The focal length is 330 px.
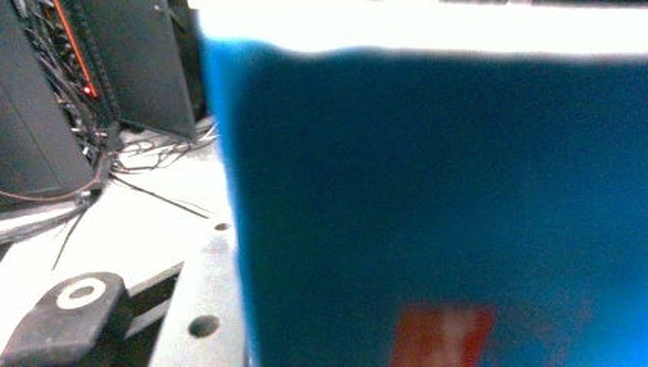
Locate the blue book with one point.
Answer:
[434, 207]

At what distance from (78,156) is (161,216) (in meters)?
0.39

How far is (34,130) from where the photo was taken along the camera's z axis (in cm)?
115.1

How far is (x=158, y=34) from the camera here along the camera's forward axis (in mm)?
1293

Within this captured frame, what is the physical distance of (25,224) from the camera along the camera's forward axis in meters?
1.25

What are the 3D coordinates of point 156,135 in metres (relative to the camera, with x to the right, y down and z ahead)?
(-0.924, -0.268, 1.827)

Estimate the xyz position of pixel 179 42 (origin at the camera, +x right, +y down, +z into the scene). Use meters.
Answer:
(-0.608, -0.598, 1.390)

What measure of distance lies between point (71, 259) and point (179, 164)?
2.069 ft

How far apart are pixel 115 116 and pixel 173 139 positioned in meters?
0.29

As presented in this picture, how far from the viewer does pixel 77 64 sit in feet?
4.92

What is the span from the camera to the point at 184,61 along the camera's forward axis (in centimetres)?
145.9

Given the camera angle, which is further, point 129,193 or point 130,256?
point 129,193

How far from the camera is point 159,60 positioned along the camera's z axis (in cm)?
137.0

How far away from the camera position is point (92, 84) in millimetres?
1544

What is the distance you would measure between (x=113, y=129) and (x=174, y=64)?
563 millimetres

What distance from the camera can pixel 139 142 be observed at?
176.4 cm

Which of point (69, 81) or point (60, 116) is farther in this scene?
point (69, 81)
